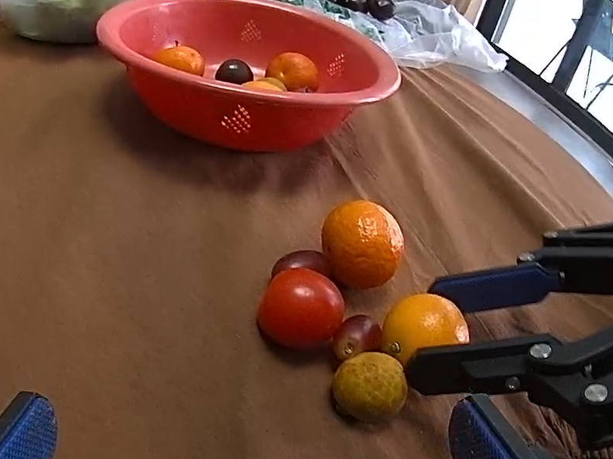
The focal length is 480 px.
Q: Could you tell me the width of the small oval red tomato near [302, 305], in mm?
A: Somewhere near 30mm.
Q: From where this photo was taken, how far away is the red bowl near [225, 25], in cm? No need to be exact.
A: It's about 35cm away.
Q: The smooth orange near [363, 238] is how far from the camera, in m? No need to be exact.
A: It's about 0.20m away.
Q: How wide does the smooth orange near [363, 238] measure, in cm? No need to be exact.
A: My estimate is 3cm.
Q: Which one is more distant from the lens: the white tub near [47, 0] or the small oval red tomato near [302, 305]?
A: The white tub is farther.
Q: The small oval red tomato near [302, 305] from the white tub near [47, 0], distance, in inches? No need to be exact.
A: approx 13in
